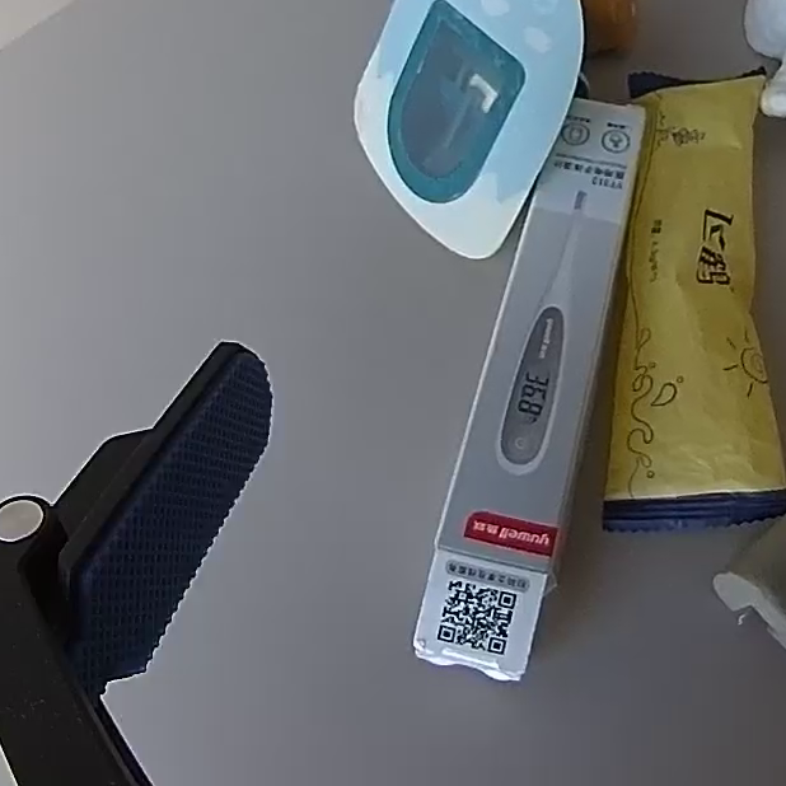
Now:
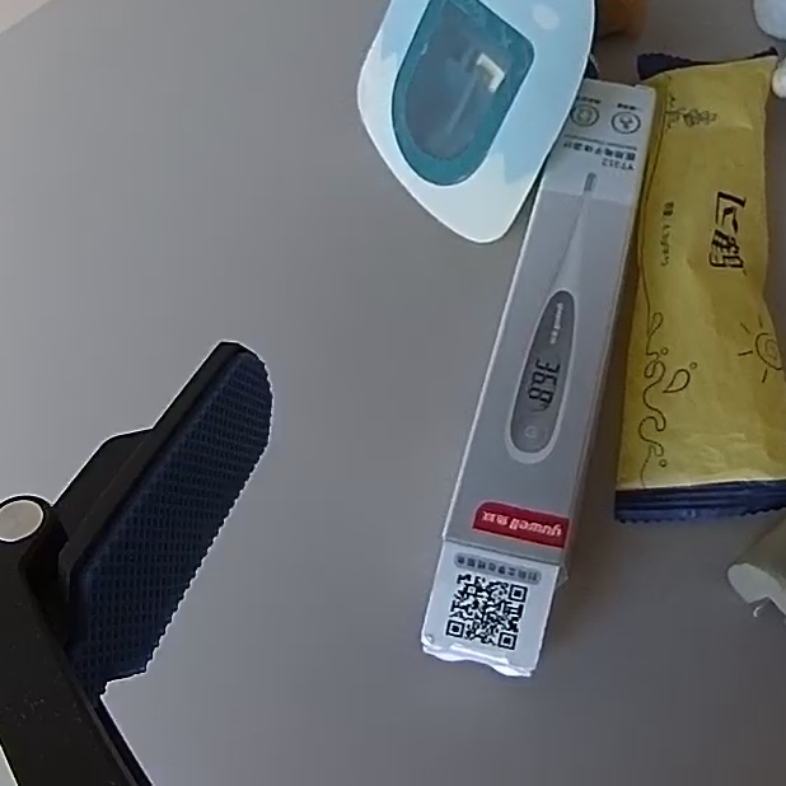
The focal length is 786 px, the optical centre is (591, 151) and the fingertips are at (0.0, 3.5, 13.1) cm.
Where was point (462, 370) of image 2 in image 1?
[454, 382]
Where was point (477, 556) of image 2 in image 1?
[468, 563]
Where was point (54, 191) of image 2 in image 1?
[58, 204]
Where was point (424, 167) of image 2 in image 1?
[419, 184]
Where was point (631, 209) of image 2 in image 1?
[620, 226]
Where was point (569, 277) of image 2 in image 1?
[559, 293]
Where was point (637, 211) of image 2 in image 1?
[626, 229]
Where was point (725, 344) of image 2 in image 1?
[712, 358]
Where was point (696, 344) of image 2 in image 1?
[683, 358]
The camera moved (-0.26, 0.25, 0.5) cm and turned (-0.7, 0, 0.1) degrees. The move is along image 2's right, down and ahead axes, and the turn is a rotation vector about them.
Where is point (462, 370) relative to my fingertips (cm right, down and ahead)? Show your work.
Match in image 1: (454, 382)
Lens distortion: small
Corrected for the turn = (454, 382) rotated by (0.7, 0, -0.1) degrees = (455, 372)
Shift in x = 455 - 462 = -7 px, too small to triangulate
Depth ≈ 20.3 cm
Right of the camera ≈ -3.5 cm
Down from the camera ≈ 5.9 cm
Offset = (right, down, depth) - fingertips = (-3.5, 5.9, 20.3) - (0.0, 3.5, 13.1) = (-3.5, 2.4, 7.2) cm
Would the fingertips close on that exact spot? no
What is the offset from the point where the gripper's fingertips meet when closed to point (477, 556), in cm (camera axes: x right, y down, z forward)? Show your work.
Match in image 1: (468, 563)
Lens distortion: too large to triangulate
Depth ≈ 15.0 cm
Right of the camera ≈ -2.4 cm
Down from the camera ≈ 8.6 cm
Offset = (right, down, depth) - fingertips = (-2.4, 8.6, 15.0) - (0.0, 3.5, 13.1) = (-2.4, 5.1, 1.9) cm
Would the fingertips close on that exact spot? no
